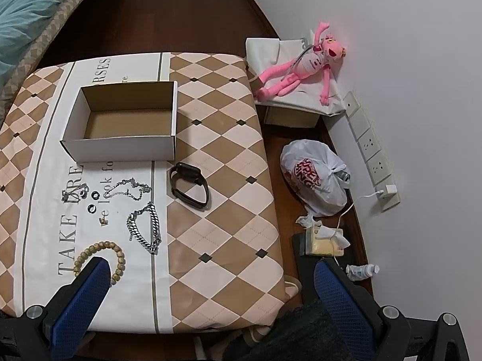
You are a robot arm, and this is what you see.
Input: If a robot planned a grasp for the black watch at (186, 171) assuming it was the size of the tied plastic bag at (313, 171), would it overestimate or underestimate the object's width?
Output: overestimate
Input: Suppose the robot's fingers can barely span the black watch at (186, 171). Would they span the tied plastic bag at (313, 171)?
Output: no
Input: If the image were mirrored left-to-right, which side would the pink plush toy at (327, 51) be on relative to the black watch at (186, 171), right or left?
Output: left
Input: Viewed in portrait after a clockwise quarter-turn, does the pink plush toy at (327, 51) lie toward the bottom or top?
Output: bottom
Input: Suppose the white cardboard box at (115, 121) moved straight down the image without any sideways drift. Would it end up in the right half of the frame?
Output: no
